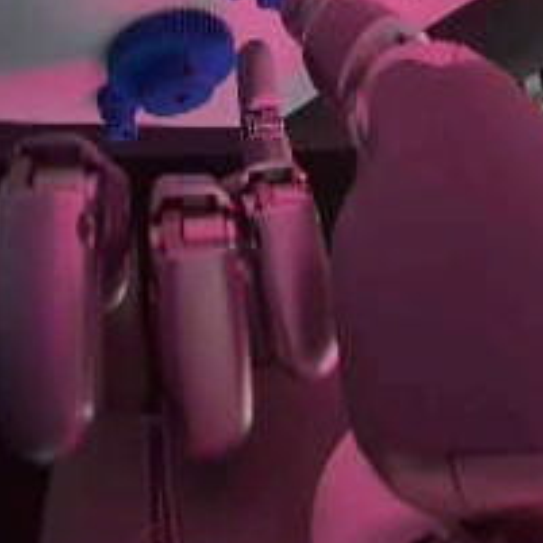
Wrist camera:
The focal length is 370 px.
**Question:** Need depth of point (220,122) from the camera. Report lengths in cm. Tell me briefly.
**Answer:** 27.3 centimetres or so.

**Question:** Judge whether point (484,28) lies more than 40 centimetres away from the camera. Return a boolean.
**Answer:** False

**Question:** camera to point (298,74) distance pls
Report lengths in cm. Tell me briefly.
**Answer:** Close to 22.5 centimetres.

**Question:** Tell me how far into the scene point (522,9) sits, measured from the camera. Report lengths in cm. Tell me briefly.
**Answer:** I'd estimate 20.4 centimetres.

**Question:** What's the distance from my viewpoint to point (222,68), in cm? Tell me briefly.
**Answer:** 16.1 centimetres or so.

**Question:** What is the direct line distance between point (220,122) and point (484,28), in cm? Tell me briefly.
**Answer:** It comes to 22.5 centimetres.

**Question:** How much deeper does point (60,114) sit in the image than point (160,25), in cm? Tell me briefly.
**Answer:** Roughly 5.3 centimetres farther from the camera.

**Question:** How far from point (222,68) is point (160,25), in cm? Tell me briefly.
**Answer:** 3.9 centimetres or so.

